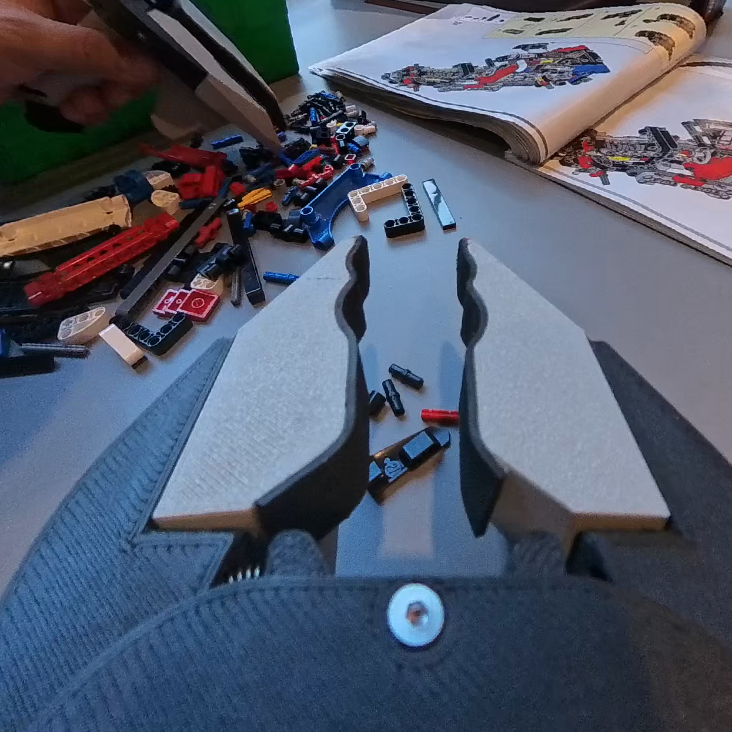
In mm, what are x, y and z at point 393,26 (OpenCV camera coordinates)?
(29, -364, 451)

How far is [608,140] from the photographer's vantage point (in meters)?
0.27

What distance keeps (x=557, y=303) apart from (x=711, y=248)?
8.1cm

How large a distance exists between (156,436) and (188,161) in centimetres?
32.9

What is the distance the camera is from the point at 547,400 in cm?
8.0

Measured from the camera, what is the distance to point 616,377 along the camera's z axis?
0.272 ft

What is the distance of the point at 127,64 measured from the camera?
10.52 inches

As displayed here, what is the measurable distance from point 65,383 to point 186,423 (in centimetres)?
20.9

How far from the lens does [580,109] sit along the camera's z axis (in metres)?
0.26

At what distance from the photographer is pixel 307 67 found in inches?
16.89

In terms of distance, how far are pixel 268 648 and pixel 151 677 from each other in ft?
0.04

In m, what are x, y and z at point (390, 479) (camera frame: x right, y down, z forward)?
(0.011, 0.039, 0.183)

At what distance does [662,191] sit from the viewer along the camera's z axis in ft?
0.76

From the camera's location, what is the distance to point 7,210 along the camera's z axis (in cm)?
37.1

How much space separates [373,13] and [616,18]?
290 millimetres

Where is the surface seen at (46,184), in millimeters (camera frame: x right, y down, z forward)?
(-250, -148, 385)

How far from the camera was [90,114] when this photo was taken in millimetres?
296
